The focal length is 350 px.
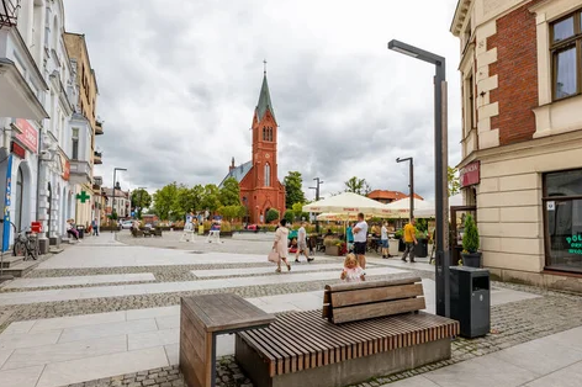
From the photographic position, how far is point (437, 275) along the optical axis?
16.6 ft

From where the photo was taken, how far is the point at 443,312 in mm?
4986

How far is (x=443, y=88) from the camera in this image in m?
5.31

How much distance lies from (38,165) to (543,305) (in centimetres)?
1696

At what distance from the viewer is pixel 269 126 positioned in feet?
237

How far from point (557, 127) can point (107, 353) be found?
10.3 m

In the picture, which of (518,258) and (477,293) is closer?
(477,293)

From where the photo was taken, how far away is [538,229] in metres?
8.85

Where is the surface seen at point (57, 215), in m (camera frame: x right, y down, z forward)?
(-12.73, 1.19, 18.10)

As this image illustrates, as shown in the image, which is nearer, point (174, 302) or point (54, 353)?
point (54, 353)

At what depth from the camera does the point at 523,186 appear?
30.2 ft

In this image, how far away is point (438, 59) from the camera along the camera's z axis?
17.7 feet

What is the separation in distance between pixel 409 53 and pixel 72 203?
2624 centimetres

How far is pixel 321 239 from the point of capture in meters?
18.4

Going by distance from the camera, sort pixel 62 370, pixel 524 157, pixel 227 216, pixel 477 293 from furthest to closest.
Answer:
pixel 227 216
pixel 524 157
pixel 477 293
pixel 62 370

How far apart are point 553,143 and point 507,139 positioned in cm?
114

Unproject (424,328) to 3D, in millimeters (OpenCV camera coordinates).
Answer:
(1428, 1457, 3753)

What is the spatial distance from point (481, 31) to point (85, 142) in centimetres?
2389

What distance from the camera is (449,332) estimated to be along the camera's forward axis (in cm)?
391

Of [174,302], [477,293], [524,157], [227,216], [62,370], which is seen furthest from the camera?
[227,216]

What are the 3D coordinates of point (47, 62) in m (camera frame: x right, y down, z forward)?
(-9.90, -5.31, 13.70)

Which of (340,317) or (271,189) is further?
(271,189)

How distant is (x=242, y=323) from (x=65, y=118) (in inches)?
848
